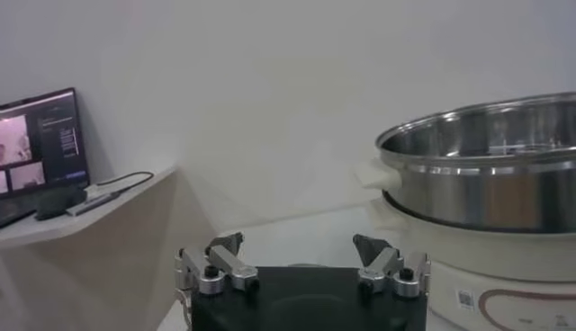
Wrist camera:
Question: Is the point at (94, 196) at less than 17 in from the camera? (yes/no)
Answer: No.

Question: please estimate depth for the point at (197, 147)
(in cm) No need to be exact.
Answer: I'd estimate 75 cm.

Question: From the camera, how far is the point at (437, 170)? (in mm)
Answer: It's roughly 295 mm from the lens.

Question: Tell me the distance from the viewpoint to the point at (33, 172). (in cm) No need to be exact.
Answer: Approximately 77 cm.

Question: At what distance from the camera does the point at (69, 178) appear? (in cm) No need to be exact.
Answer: Estimated at 75 cm.

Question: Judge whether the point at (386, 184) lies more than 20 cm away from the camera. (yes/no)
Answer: Yes.

